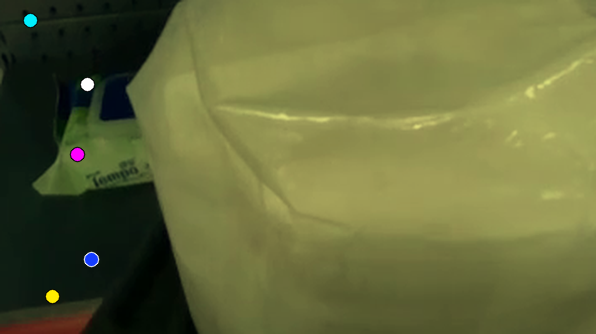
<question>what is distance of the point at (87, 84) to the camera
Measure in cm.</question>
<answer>48.1 cm.</answer>
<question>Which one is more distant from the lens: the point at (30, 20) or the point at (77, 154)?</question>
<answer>The point at (30, 20).</answer>
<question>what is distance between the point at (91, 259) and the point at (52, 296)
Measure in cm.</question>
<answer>3.5 cm.</answer>
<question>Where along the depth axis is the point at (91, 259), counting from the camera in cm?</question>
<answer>40.2 cm.</answer>
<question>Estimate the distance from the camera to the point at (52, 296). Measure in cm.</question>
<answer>38.1 cm.</answer>
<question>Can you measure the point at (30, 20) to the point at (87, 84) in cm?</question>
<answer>13.5 cm.</answer>
